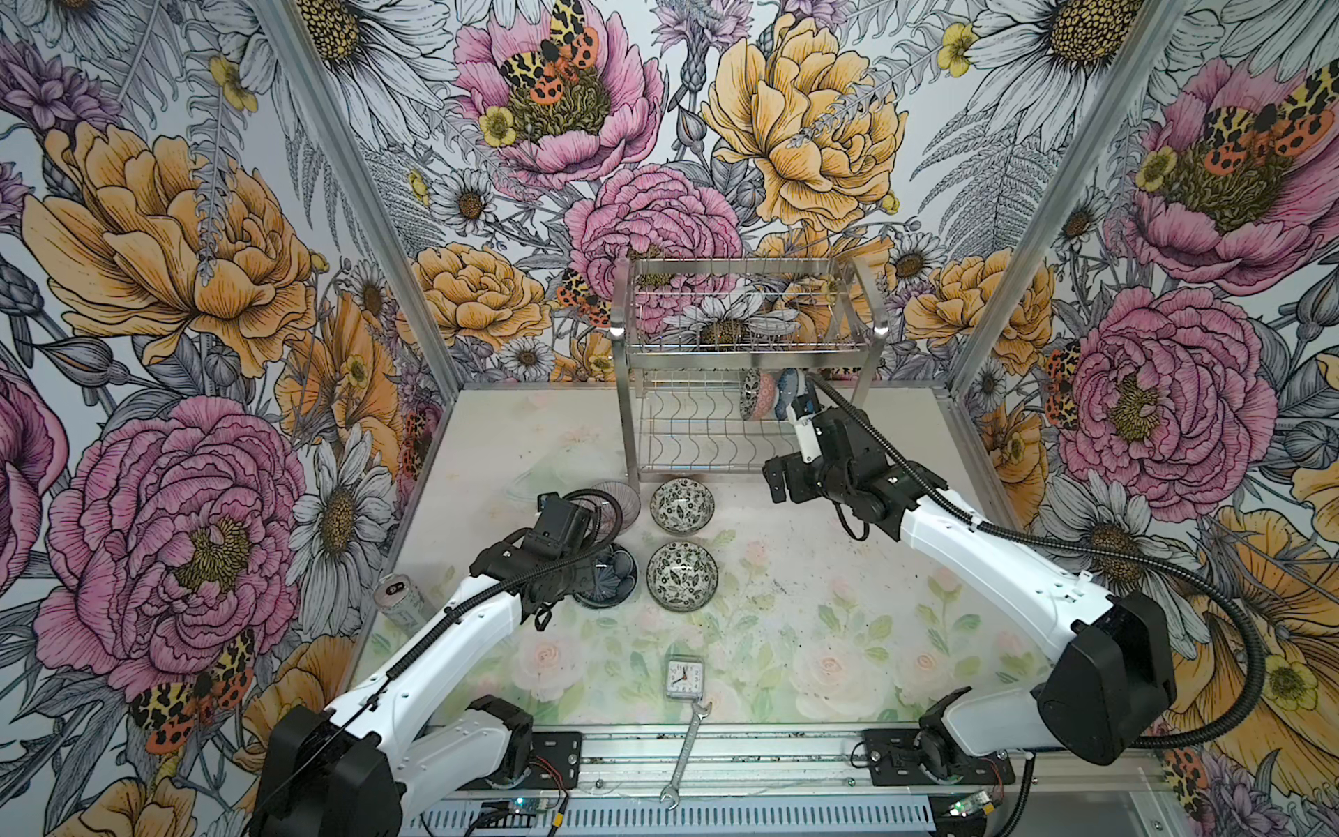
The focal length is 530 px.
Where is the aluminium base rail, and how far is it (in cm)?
(607, 784), 74.7 cm
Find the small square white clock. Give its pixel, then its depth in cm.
(685, 672), 81.3 cm
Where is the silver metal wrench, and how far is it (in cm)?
(698, 714), 79.0 cm
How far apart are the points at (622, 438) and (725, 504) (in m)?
0.25
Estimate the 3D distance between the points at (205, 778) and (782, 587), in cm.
80.2
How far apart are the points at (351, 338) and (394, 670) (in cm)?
64.3
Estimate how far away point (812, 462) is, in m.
0.74
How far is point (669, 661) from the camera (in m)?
0.83
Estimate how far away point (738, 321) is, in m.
1.14
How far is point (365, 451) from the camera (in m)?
0.93
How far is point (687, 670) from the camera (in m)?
0.82
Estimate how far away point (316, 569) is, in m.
0.80
